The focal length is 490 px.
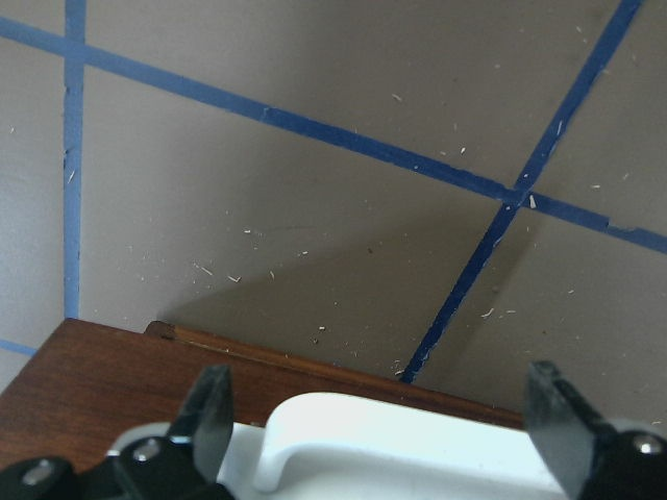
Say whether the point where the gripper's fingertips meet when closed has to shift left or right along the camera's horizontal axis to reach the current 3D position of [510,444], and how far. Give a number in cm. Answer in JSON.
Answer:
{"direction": "right", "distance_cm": 5.7}

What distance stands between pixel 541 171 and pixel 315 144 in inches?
4.72

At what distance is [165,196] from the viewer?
0.928 ft

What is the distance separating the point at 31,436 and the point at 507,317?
26.8 centimetres

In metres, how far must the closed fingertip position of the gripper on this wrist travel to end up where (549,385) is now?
0.055

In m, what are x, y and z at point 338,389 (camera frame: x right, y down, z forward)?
(-0.002, 0.094, 0.327)

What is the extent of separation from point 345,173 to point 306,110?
0.129 ft

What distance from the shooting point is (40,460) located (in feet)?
0.310

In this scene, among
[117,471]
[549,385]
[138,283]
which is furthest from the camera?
[138,283]

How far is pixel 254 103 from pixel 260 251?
91 millimetres

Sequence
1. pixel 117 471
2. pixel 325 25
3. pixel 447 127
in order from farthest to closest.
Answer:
pixel 447 127 → pixel 325 25 → pixel 117 471

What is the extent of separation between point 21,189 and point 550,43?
0.299 metres

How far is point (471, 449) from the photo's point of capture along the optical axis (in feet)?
0.638

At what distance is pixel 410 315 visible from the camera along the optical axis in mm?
316

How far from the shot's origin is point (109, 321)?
1.118ft

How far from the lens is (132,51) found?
9.44 inches

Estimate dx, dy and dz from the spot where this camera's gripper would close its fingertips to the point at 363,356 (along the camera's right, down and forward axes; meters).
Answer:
(0.004, 0.037, 0.181)

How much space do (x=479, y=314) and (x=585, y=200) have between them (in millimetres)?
94

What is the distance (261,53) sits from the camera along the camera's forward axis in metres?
0.235

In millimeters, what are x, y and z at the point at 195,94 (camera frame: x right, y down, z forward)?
(-75, -79, 249)

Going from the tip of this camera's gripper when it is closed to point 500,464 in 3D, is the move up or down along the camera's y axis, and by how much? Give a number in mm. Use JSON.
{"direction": "down", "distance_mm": 47}

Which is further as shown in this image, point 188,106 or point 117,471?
point 188,106

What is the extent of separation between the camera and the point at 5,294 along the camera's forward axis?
335mm

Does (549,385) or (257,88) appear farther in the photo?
(257,88)

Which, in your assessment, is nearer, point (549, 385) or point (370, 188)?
point (549, 385)

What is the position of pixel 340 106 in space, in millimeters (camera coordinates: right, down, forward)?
(-1, -72, 246)

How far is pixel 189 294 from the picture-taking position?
0.321 m
